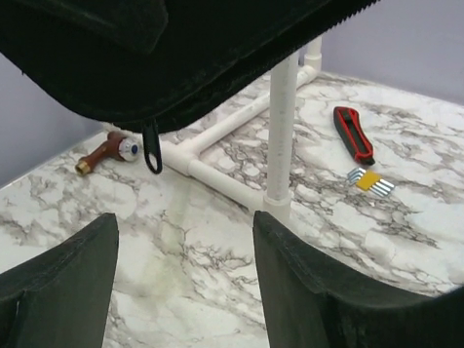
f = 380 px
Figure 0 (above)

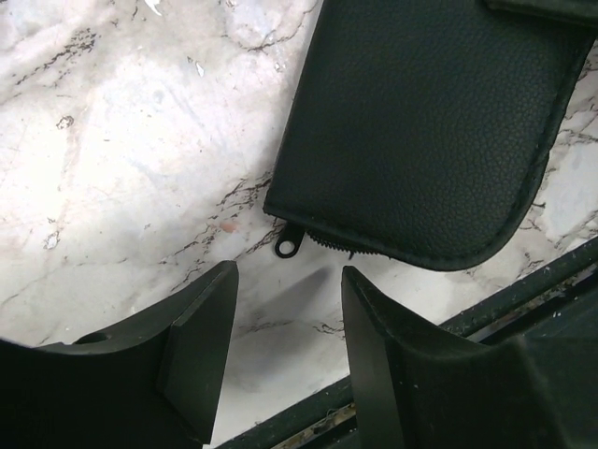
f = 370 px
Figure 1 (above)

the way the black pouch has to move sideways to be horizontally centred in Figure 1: left.
